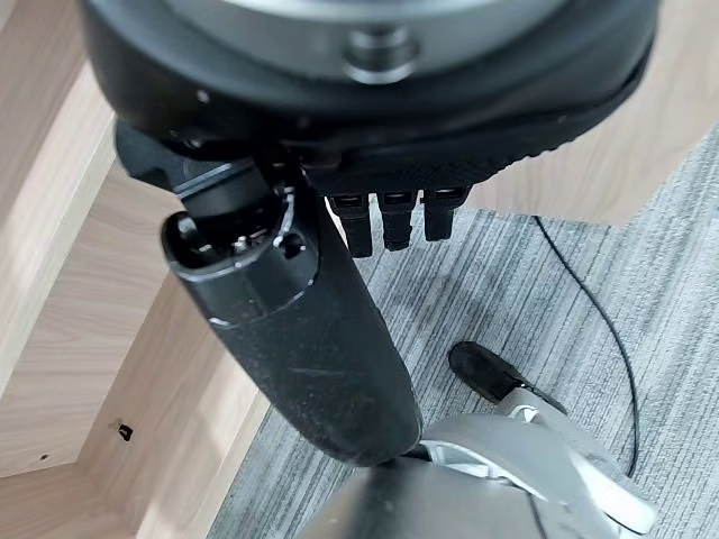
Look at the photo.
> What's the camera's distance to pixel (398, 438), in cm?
Approximately 12.8 centimeters
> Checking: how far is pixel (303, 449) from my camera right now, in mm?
Approximately 650 millimeters
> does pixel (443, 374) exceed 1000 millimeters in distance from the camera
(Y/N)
N
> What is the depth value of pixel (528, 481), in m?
Approximately 0.163 meters
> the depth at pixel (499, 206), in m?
Approximately 0.519 meters
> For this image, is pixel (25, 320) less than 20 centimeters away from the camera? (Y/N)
N
